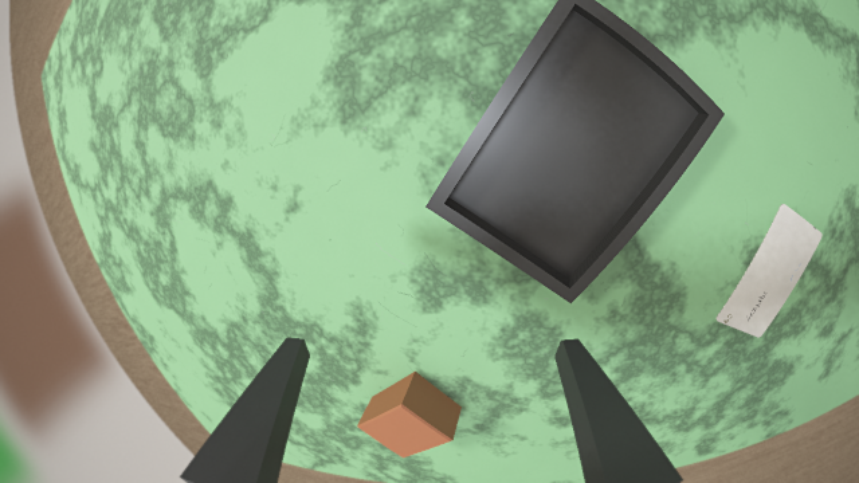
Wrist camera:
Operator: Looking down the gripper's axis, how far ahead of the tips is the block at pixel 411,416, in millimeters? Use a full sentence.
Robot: Along the gripper's pointing direction, the block at pixel 411,416 lies ahead of the fingertips by 41 mm.
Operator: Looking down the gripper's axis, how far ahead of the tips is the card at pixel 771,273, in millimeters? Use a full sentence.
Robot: Along the gripper's pointing direction, the card at pixel 771,273 lies ahead of the fingertips by 38 mm.
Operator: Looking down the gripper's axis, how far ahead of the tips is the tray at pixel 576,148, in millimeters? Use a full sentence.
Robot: Along the gripper's pointing direction, the tray at pixel 576,148 lies ahead of the fingertips by 79 mm.
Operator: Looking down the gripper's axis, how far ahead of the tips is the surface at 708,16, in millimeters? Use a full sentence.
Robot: Along the gripper's pointing direction, the surface at 708,16 lies ahead of the fingertips by 77 mm.
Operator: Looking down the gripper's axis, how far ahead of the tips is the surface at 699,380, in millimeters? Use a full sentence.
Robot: Along the gripper's pointing direction, the surface at 699,380 lies ahead of the fingertips by 29 mm.
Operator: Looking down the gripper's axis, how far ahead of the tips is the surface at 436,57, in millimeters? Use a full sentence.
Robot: Along the gripper's pointing direction, the surface at 436,57 lies ahead of the fingertips by 104 mm.
